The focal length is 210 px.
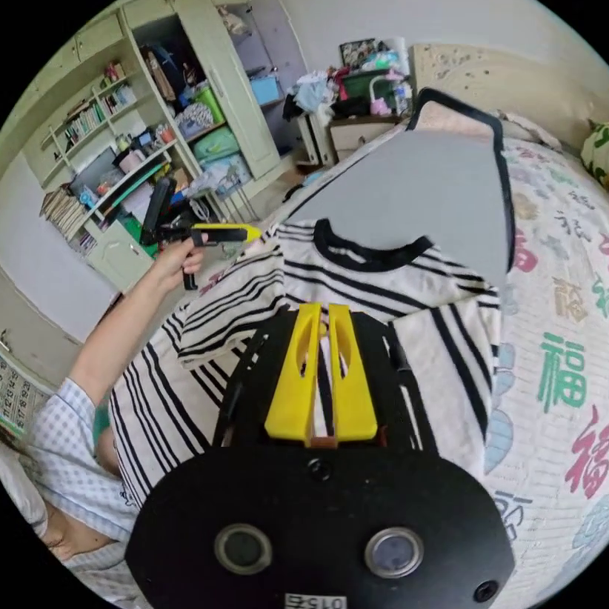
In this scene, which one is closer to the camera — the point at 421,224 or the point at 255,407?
the point at 255,407

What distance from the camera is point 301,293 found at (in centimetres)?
31.5

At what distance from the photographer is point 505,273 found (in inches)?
8.61

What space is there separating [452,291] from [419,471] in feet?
0.837

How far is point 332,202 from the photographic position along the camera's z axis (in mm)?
466

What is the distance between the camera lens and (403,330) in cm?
22.3

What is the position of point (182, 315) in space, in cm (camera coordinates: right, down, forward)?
(-25.3, 2.1, 39.4)

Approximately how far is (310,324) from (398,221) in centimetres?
34.5

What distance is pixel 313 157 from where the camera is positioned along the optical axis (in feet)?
5.432

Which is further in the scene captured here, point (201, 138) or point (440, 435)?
point (201, 138)

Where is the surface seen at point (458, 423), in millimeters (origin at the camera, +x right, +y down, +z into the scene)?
(154, 122, 154)

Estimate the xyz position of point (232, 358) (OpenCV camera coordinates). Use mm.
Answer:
(-107, 77, 290)

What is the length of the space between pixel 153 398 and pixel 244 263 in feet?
1.000

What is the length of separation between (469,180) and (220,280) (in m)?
0.649

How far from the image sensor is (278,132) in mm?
2059

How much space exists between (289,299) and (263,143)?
2.291m

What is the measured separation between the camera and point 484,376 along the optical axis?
15.5 centimetres

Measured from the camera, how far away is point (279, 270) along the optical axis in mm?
351

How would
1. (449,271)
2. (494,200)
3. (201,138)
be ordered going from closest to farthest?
(449,271)
(494,200)
(201,138)

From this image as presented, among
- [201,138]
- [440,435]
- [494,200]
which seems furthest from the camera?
[201,138]

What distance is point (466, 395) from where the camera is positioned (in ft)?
0.520

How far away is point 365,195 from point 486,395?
46.3 centimetres

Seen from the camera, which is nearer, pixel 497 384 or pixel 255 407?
pixel 255 407
